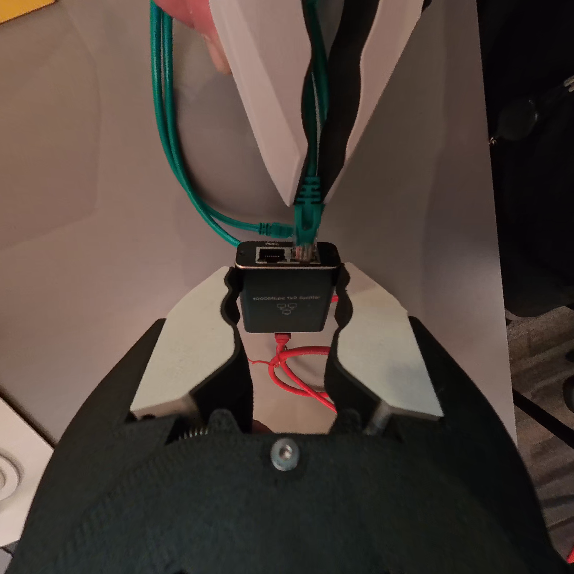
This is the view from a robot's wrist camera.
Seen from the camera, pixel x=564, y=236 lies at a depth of 23 cm.
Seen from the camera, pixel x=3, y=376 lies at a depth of 23 cm.
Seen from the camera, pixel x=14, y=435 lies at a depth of 25 cm.
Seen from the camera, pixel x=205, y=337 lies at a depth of 8 cm.
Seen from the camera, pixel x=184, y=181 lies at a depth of 19 cm.
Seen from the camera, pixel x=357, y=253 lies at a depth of 24 cm.
